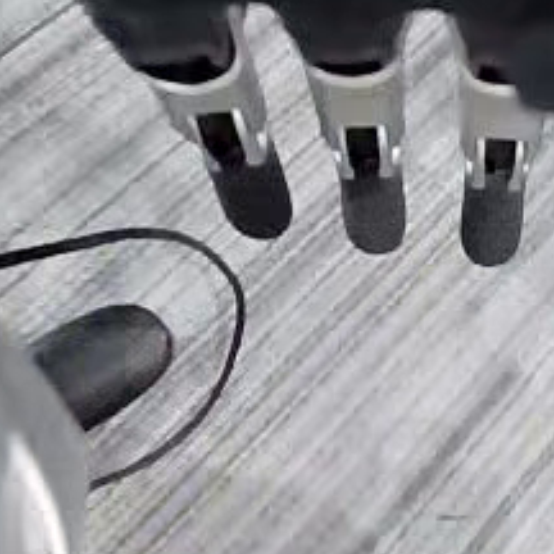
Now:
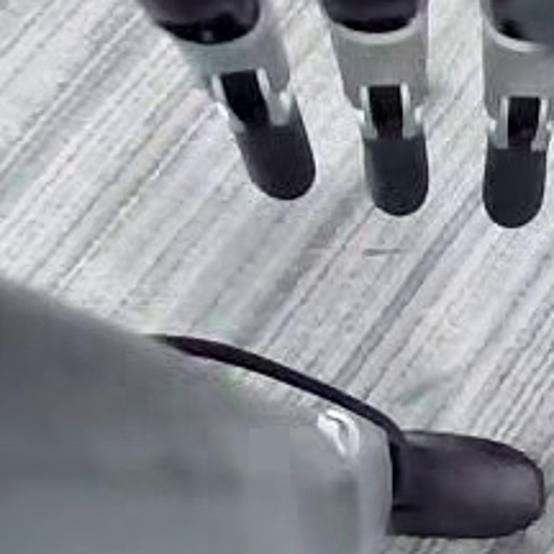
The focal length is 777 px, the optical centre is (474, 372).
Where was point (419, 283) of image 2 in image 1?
[480, 548]
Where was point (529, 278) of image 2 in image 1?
out of view
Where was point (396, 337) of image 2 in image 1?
out of view
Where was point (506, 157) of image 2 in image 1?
moved
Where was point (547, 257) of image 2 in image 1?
out of view
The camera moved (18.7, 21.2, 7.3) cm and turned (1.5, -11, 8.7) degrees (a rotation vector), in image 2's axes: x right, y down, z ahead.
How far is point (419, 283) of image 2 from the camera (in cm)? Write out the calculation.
Same point in image 1: (480, 548)
Lens distortion: small
Without the rotation = (480, 548) rotated by (-1.5, 11, -8.7) degrees = (661, 559)
Parallax in y = 559 - 283 = 276 px
Pixels from centre = 559 - 372 = 187 px
Depth = (focal length · move down - pixels from centre · move ahead) / parallax = (777 · 21.2 - 187 · 7.3) / 276 = (16472.4 - 1365.1) / 276 = 15107.3 / 276 = 54.7 cm
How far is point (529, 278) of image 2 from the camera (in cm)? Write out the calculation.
Same point in image 1: out of view, so can't triangulate
Depth ≈ 55.5 cm
